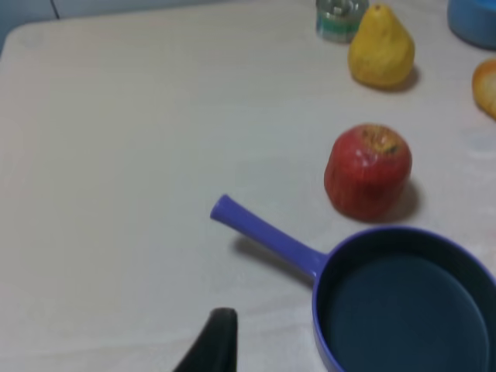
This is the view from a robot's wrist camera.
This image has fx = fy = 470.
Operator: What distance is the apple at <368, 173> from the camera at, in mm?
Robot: 383 millimetres
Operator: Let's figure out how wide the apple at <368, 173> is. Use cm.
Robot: 6.6 centimetres
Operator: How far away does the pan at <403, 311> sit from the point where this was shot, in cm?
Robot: 37.1 centimetres
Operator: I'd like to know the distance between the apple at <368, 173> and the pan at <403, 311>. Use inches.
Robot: 4.4 inches
